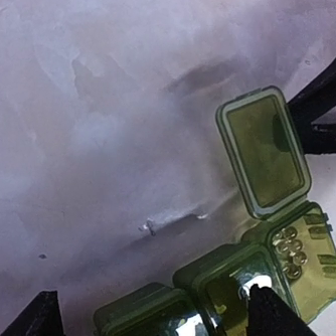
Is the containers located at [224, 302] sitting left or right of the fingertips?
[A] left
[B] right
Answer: B
